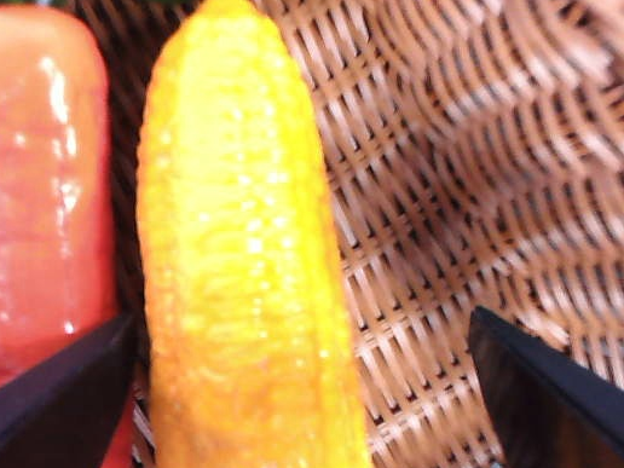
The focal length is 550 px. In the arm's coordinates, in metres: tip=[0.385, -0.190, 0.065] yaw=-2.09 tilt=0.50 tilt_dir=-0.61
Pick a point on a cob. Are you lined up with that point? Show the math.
Cob: pixel (298, 411)
Where the gripper would land: (309, 325)
Offset right in the picture ≈ -0.003 m
Offset up in the picture ≈ -0.015 m
Picture right, in the arm's axes = (cos(yaw), sin(yaw)) = (cos(-2.09), sin(-2.09)) = (-0.496, -0.868)
Picture up, in the arm's axes = (-sin(yaw), cos(yaw)) = (0.868, -0.496)
Move = offset right × picture right + offset up × picture up = -0.003 × (-0.496, -0.868) + (-0.015) × (0.868, -0.496) = (-0.012, 0.010) m
Target = tip + move = (0.385, -0.190) + (-0.012, 0.010) = (0.373, -0.180) m
Length of the move = √((-0.012)² + 0.010²) = 0.016 m
Lined up (within 0.02 m)? 0.016 < 0.02, so yes
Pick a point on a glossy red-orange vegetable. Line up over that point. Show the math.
Glossy red-orange vegetable: pixel (12, 168)
Where the gripper would land: (309, 325)
Offset right in the picture ≈ -0.062 m
Offset up in the picture ≈ 0.034 m
Picture right, in the arm's axes = (cos(yaw), sin(yaw)) = (cos(-2.09), sin(-2.09)) = (-0.496, -0.868)
Picture up, in the arm's axes = (-sin(yaw), cos(yaw)) = (0.868, -0.496)
Move = offset right × picture right + offset up × picture up = -0.062 × (-0.496, -0.868) + 0.034 × (0.868, -0.496) = (0.060, 0.037) m
Target = tip + move = (0.385, -0.190) + (0.060, 0.037) = (0.445, -0.153) m
Length of the move = √(0.060² + 0.037²) = 0.070 m
Lined up already (within 0.02 m)? 0.070 ≥ 0.02, so no
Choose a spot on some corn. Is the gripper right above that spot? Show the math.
Corn: pixel (237, 266)
Where the gripper would land: (309, 325)
Offset right in the picture ≈ -0.015 m
Offset up in the picture ≈ 0.012 m
Picture right, in the arm's axes = (cos(yaw), sin(yaw)) = (cos(-2.09), sin(-2.09)) = (-0.496, -0.868)
Picture up, in the arm's axes = (-sin(yaw), cos(yaw)) = (0.868, -0.496)
Move = offset right × picture right + offset up × picture up = -0.015 × (-0.496, -0.868) + 0.012 × (0.868, -0.496) = (0.018, 0.007) m
Target = tip + move = (0.385, -0.190) + (0.018, 0.007) = (0.403, -0.183) m
Length of the move = √(0.018² + 0.007²) = 0.019 m
Lined up (within 0.02 m)? 0.019 < 0.02, so yes
